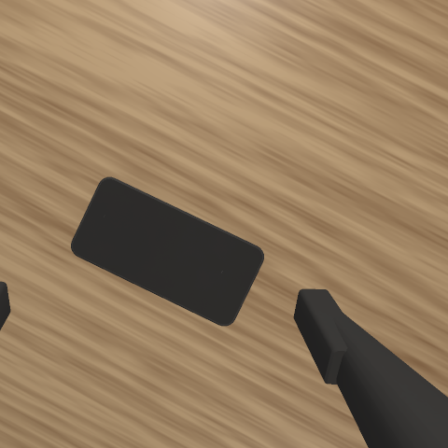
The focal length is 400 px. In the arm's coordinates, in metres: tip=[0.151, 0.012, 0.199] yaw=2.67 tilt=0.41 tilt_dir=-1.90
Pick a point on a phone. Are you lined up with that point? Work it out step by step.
Phone: pixel (167, 251)
Spot straight below the gripper: (172, 244)
Offset right in the image ~ -0.004 m
Offset up in the image ~ -0.005 m
Image right, in the arm's axes = (cos(yaw), sin(yaw)) = (cos(2.67), sin(2.67)) = (-0.891, 0.454)
Image up, in the arm's axes = (-sin(yaw), cos(yaw)) = (-0.454, -0.891)
Move = offset right * image right + offset up * image up = -0.004 * (-0.891, 0.454) + (-0.005) * (-0.454, -0.891) = (0.006, 0.003) m
New position = tip + move = (0.151, 0.012) + (0.006, 0.003) = (0.157, 0.015) m
Length of the move = sqrt(0.006**2 + 0.003**2) = 0.007 m
Lined up (within 0.02 m)? 0.007 < 0.02, so yes
